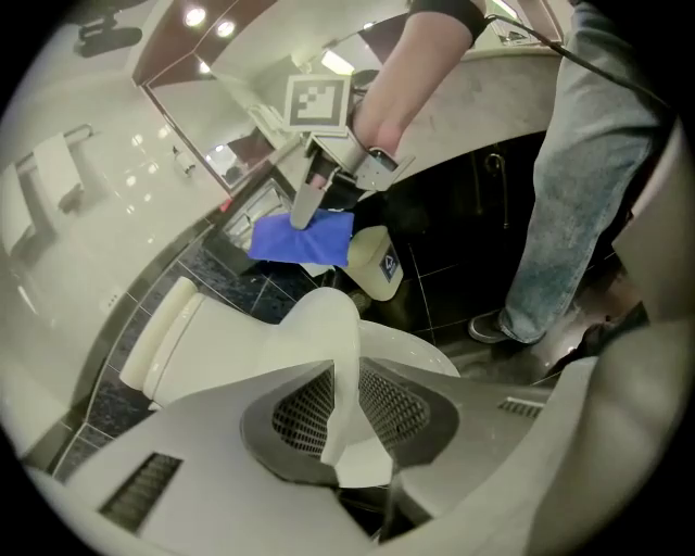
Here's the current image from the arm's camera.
1. what is distance of the spot at (230, 314) to the camera
(Unit: centimetres)
48.7 centimeters from the camera.
2. How distant is the spot at (404, 306) from the spot at (472, 355), in centimetres?
Best guess: 38.1 centimeters.
3. Need depth of the spot at (362, 133) from the camera. (Unit: centimetres)
Somewhere near 14.5 centimeters.
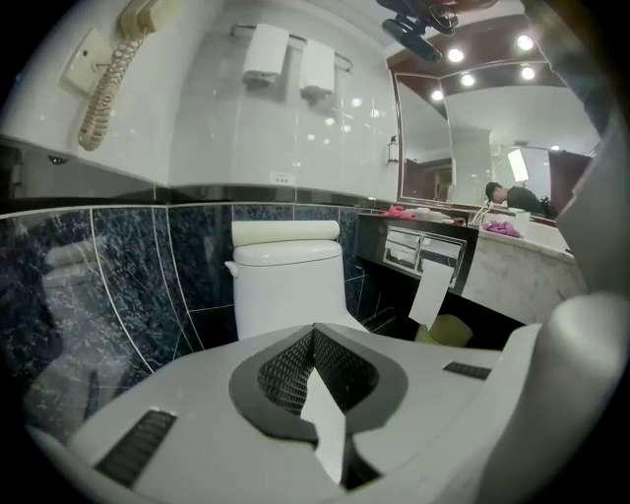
4. what is distance of the spot at (328, 364) to the camera
(Unit: centimetres)
8.5 centimeters from the camera.
5. How distant is the spot at (299, 265) from the spot at (288, 272), in centimetres?
Best guess: 3.6 centimeters.
6. Need depth of the spot at (298, 196) from the camera. (Unit: centimetres)
Somewhere near 57.3 centimeters.
